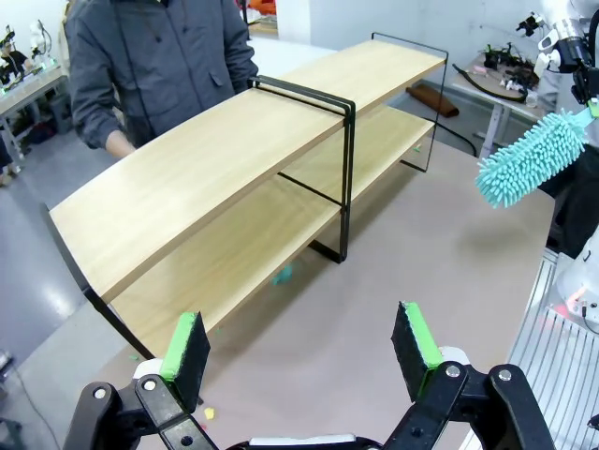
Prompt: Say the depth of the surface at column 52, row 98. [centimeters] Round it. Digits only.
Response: 290

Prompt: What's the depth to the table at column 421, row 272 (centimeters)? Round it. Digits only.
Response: 68

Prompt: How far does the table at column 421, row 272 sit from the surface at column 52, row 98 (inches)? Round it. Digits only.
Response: 160

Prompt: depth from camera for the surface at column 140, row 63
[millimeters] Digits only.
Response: 668

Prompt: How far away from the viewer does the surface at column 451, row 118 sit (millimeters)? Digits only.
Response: 2897

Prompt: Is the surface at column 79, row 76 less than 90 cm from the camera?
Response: yes

